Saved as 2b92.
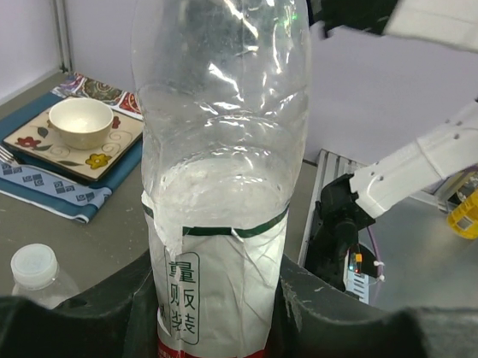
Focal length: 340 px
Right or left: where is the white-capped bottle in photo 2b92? left
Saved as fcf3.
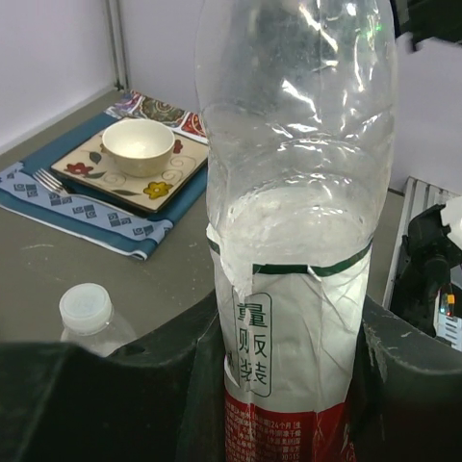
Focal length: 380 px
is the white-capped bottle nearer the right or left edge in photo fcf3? left
